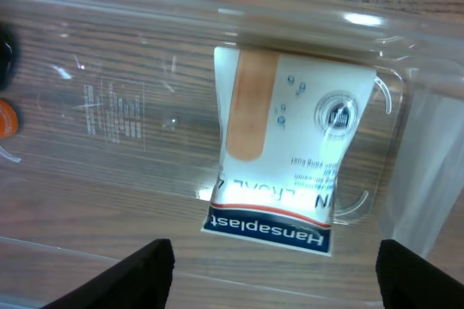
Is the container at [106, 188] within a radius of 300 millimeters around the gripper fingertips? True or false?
true
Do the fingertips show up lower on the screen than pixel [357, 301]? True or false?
false
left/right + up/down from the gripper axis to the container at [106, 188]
left by 128 millimeters / down by 42 millimeters
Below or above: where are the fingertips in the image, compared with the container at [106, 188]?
below
